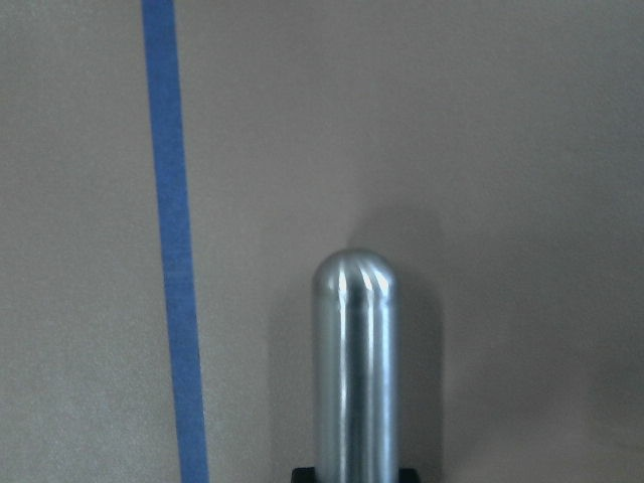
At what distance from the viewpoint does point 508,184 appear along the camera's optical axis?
14.1 cm

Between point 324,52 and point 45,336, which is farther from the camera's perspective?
point 45,336

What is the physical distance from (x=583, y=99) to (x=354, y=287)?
86 mm

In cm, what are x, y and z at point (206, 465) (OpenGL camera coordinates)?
(-4.0, -7.7, -16.4)

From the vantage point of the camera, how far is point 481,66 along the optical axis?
13.6cm

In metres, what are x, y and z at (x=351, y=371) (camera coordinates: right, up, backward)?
(0.008, -0.037, -0.136)

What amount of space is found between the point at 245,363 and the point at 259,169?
2.53 inches

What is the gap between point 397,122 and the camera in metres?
0.14

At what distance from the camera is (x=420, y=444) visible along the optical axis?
0.16m

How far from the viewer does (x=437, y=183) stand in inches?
5.61

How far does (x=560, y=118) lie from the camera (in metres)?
0.14

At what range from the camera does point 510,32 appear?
0.13 metres

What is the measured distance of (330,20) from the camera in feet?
0.45

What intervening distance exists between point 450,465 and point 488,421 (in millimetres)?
20

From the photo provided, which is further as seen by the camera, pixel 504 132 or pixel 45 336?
pixel 45 336

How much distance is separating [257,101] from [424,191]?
0.06 meters

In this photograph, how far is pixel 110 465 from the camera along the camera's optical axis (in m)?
0.17

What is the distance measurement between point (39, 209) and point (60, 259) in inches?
0.68

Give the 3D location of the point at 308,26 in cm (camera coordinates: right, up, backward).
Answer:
(-0.4, 6.4, -13.7)

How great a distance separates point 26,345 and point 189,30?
0.389ft
